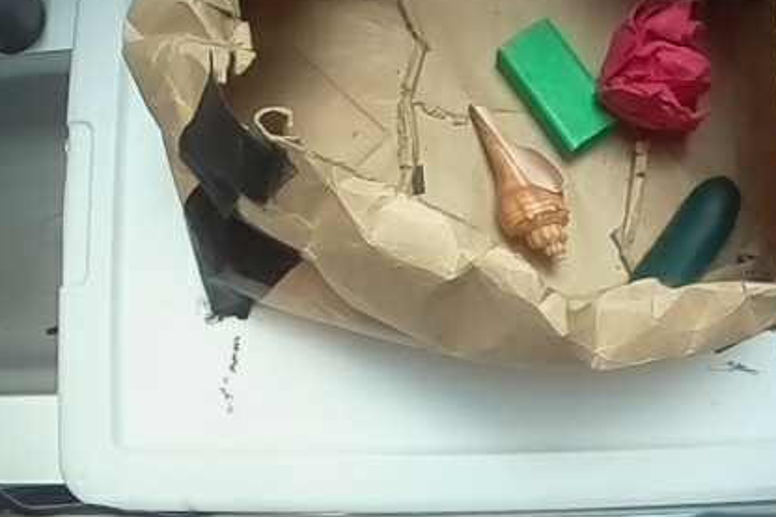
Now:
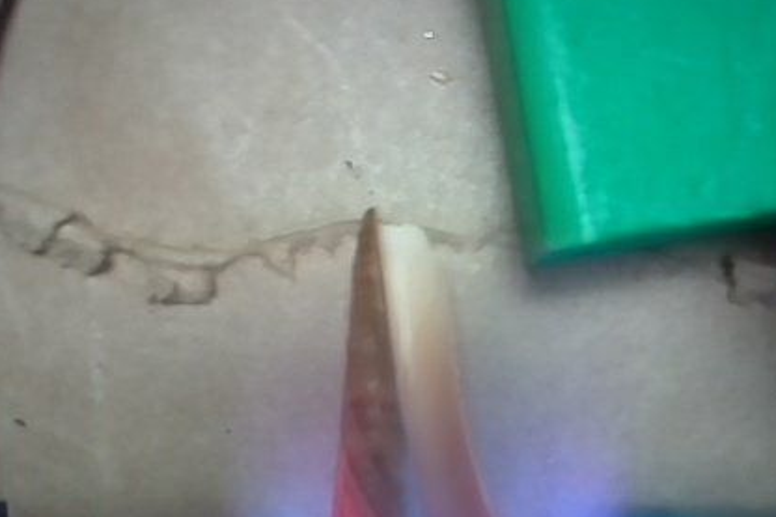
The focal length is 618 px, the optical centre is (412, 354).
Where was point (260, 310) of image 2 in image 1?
[448, 124]
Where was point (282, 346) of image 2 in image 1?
[452, 131]
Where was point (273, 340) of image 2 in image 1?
[451, 130]
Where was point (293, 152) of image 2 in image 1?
[452, 93]
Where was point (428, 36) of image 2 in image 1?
[478, 69]
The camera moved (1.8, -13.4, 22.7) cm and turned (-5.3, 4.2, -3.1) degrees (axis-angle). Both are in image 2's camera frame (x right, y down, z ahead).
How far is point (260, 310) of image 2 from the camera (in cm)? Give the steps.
Match in image 1: (448, 124)
Lens distortion: small
Corrected for the turn = (448, 124) rotated by (5.3, -4.2, 3.1) degrees = (418, 58)
Disparity in y = 58 − 310 = -252 px
Pixels from centre = 58 − 354 = -296 px
Depth = (focal length × move down − pixels from centre × move ahead) / disparity = (618 × (-13.4) − (-296) × 22.7) / (-252) = (-8281.2 − (-6719.2)) / (-252) = -1562 / (-252) = 6.2 cm
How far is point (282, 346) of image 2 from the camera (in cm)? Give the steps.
Match in image 1: (452, 131)
Lens distortion: small
Corrected for the turn = (452, 131) rotated by (5.3, -4.2, 3.1) degrees = (421, 66)
Disparity in y = 66 − 346 = -280 px
Pixels from centre = 66 − 354 = -288 px
Depth = (focal length × move down − pixels from centre × move ahead) / disparity = (618 × (-13.4) − (-288) × 22.7) / (-280) = (-8281.2 − (-6537.6)) / (-280) = -1743.6 / (-280) = 6.2 cm
